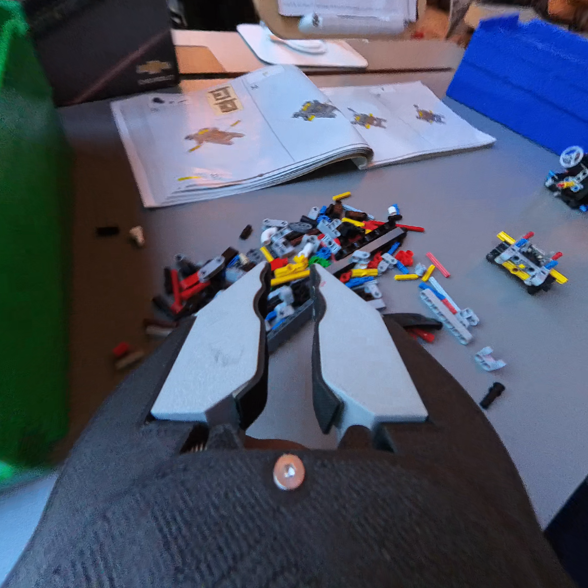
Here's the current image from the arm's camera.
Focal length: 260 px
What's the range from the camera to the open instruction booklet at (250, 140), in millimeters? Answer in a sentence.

The depth of the open instruction booklet at (250, 140) is 306 mm.

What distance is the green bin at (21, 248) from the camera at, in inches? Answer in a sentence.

The distance from the camera to the green bin at (21, 248) is 5.1 in.

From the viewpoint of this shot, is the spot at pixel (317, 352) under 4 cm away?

Nope

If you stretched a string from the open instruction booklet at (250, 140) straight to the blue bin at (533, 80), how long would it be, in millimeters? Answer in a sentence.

The distance from the open instruction booklet at (250, 140) to the blue bin at (533, 80) is 468 mm.

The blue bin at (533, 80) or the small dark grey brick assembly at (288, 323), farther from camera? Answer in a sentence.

Checking the blue bin at (533, 80) against the small dark grey brick assembly at (288, 323), the farther from the camera turns out to be the blue bin.

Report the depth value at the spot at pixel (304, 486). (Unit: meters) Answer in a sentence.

Looking through the camera, the spot at pixel (304, 486) is about 0.049 m away.

